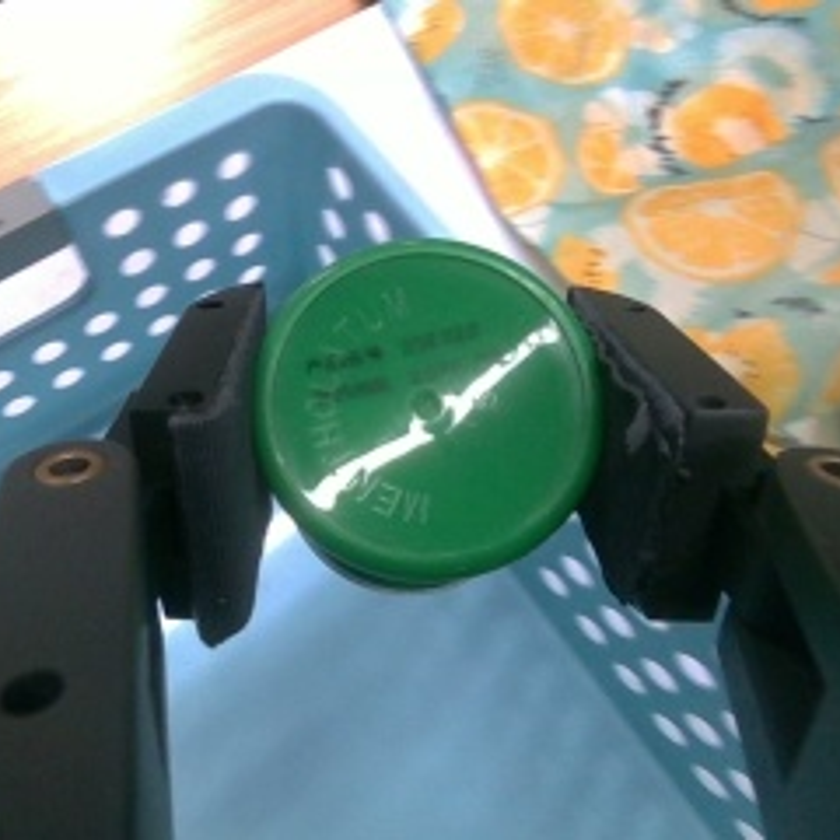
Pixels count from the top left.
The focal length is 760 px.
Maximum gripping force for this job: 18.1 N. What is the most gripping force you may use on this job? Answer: 18.1 N
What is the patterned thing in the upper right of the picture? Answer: Fabric printed with orange slices
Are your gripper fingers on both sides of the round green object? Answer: Yes, there is a dark finger on each side of it.
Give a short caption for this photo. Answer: Gripper holding a green-lidded container above a basket
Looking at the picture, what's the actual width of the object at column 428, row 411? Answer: I'd estimate 3.9 cm.
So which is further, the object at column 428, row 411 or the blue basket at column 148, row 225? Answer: The farther one is the blue basket.
